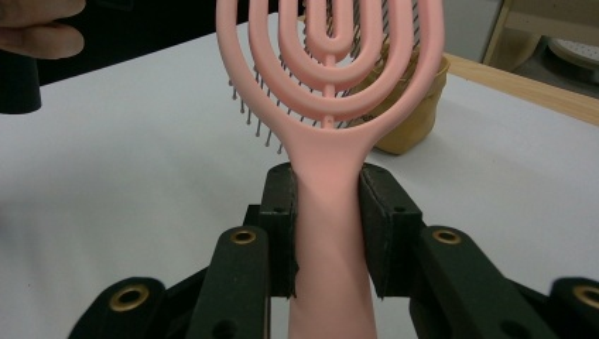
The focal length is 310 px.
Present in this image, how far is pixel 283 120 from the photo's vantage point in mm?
88

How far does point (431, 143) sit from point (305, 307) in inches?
10.25

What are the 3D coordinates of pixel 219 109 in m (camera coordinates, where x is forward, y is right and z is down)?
(0.368, -0.095, -0.071)

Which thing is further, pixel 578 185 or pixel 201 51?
pixel 201 51

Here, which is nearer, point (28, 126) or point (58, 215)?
point (58, 215)

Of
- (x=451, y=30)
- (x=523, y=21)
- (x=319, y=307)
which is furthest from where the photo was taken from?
(x=451, y=30)

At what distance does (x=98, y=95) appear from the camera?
0.41 metres

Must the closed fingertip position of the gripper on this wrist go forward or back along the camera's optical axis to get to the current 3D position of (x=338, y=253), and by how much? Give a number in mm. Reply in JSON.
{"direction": "back", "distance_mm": 28}

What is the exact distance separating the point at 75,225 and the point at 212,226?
11.7 centimetres

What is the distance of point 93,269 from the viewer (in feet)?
0.73

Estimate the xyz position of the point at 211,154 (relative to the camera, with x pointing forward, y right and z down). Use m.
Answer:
(0.308, -0.088, -0.014)

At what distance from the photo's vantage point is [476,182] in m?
0.26

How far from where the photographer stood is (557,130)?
11.75 inches

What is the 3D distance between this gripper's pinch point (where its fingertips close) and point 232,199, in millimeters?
164

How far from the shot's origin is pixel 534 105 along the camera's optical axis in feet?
1.08

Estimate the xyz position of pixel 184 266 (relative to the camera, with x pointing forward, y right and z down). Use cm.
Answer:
(21.9, -8.2, 6.9)

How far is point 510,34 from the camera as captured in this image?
1.30 meters

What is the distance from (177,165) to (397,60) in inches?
10.11

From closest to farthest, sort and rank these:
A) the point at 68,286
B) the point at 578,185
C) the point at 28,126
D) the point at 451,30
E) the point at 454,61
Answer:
the point at 68,286, the point at 578,185, the point at 28,126, the point at 454,61, the point at 451,30

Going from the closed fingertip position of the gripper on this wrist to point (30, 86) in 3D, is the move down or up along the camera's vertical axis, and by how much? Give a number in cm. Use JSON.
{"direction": "up", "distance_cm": 5.5}

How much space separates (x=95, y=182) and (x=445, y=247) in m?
0.32

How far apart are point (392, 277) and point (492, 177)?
23.5cm

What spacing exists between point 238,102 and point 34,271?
0.25 meters

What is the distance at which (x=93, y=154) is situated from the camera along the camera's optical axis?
1.047 ft

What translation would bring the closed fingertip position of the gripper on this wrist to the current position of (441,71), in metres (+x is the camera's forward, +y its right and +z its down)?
(0.130, 0.104, -0.084)

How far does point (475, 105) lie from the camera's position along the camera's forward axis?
1.109ft

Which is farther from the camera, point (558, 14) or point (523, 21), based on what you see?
point (523, 21)
